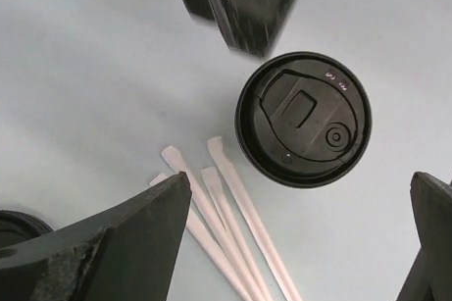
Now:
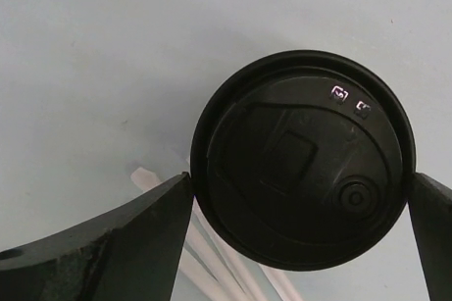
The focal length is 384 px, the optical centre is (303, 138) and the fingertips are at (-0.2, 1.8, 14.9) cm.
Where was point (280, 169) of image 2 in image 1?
[293, 113]
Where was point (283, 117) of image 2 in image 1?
[299, 81]
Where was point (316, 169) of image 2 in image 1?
[314, 115]
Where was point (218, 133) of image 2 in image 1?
[262, 83]
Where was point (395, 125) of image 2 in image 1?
[361, 96]
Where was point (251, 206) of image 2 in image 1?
[273, 134]
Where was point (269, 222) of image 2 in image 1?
[284, 145]
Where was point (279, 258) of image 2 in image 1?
[289, 172]
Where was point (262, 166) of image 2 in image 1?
[282, 110]
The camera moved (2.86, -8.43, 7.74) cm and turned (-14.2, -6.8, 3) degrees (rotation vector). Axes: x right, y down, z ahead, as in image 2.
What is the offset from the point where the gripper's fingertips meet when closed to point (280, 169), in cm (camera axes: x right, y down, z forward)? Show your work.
Same point in image 1: (293, 113)
Lens distortion: small
Without the rotation = (293, 113) rotated by (14.2, 6.8, -3) degrees = (336, 13)
Shift in y = 13 - 169 = -156 px
Pixels from centre = 13 - 138 = -125 px
Depth = (focal length * move down - pixels from centre * move ahead) / shift = (384 * (-8.43) - (-125) * 7.74) / (-156) = (-3237.12 - (-967.5)) / (-156) = -2269.62 / (-156) = 14.5 cm
Right of the camera = (x - centre x) * depth / focal length = (280 - 303) * 14.5 / 384 = -0.9 cm
Down from the camera = (y - centre y) * depth / focal length = (169 - 138) * 14.5 / 384 = 1.2 cm
From the fingertips = (right, down, depth) - fingertips = (-0.9, 1.2, 14.5) - (-0.2, 1.8, 14.9) = (-0.7, -0.6, -0.4) cm
If I closed now, would that point be between the fingertips? yes
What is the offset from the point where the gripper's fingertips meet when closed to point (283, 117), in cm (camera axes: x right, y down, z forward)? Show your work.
Same point in image 1: (299, 81)
Lens distortion: small
Without the rotation = (299, 81) rotated by (14.2, 6.8, -3) degrees = (340, -24)
Shift in y = -24 - 117 = -141 px
Pixels from centre = -24 - 138 = -162 px
Depth = (focal length * move down - pixels from centre * move ahead) / shift = (384 * (-8.43) - (-162) * 7.74) / (-141) = (-3237.12 - (-1253.88)) / (-141) = -1983.24 / (-141) = 14.1 cm
Right of the camera = (x - centre x) * depth / focal length = (283 - 303) * 14.1 / 384 = -0.7 cm
Down from the camera = (y - centre y) * depth / focal length = (117 - 138) * 14.1 / 384 = -0.8 cm
From the fingertips = (right, down, depth) - fingertips = (-0.7, -0.8, 14.1) - (-0.2, 1.8, 14.9) = (-0.5, -2.6, -0.8) cm
If I closed now, would that point be between the fingertips? no
